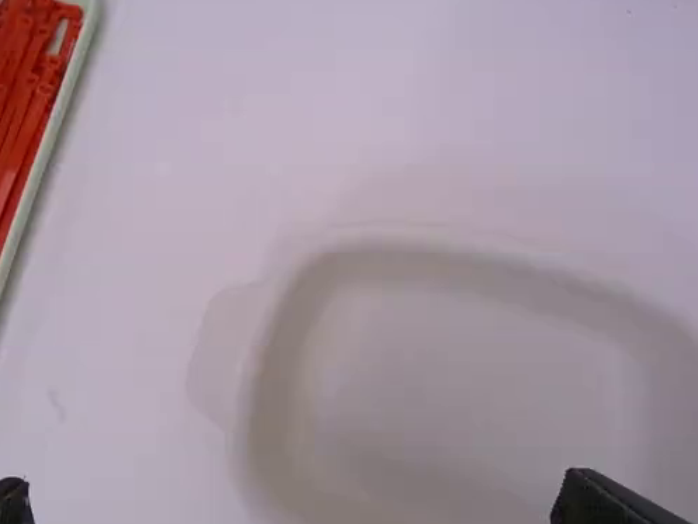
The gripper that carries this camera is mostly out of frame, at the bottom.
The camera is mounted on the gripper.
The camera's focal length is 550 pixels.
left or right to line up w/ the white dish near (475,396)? right
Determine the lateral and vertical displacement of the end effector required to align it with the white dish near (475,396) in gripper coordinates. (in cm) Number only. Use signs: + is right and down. 8.3, 7.8
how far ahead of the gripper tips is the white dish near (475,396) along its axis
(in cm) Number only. 14.2
